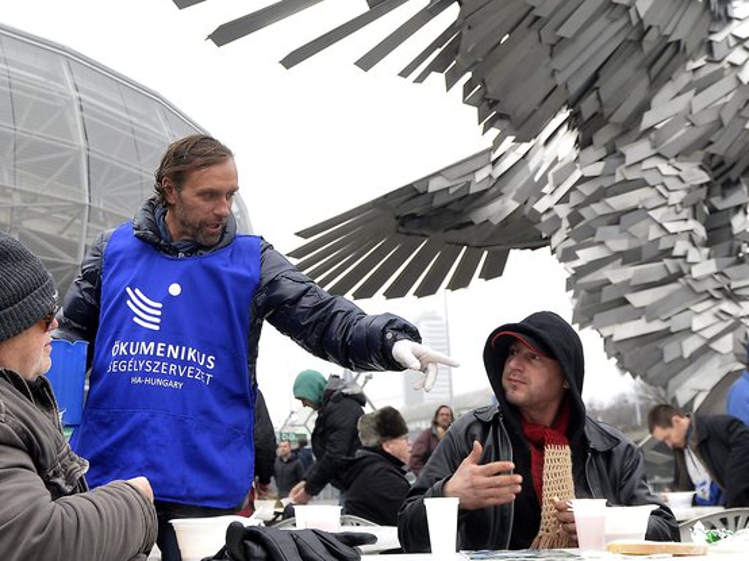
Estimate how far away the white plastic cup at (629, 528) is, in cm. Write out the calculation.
Edge pixels: (604, 525), (648, 525)
Physical size: about 8.2 cm
Size in pixels = 648 - 604 = 44 px
Focal length: about 1070 px
Depth = focal length * physical size / size in pixels = 1070 * 8.2 / 44 = 199.4 cm
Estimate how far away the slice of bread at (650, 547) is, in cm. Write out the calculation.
Edge pixels: (606, 548), (706, 548)
Physical size: about 17.1 cm
Size in pixels = 706 - 606 = 100 px
Depth = focal length * physical size / size in pixels = 1070 * 17.1 / 100 = 183.0 cm
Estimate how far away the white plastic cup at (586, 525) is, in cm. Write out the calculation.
Edge pixels: (589, 499), (589, 551)
Physical size: about 9.9 cm
Size in pixels = 551 - 499 = 52 px
Depth = focal length * physical size / size in pixels = 1070 * 9.9 / 52 = 203.7 cm
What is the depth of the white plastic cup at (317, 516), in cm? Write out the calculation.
Edge pixels: (294, 517), (341, 518)
Physical size: about 8.9 cm
Size in pixels = sqrt((341 - 294)^2 + (518 - 517)^2) = 47 px
Depth = focal length * physical size / size in pixels = 1070 * 8.9 / 47 = 202.6 cm
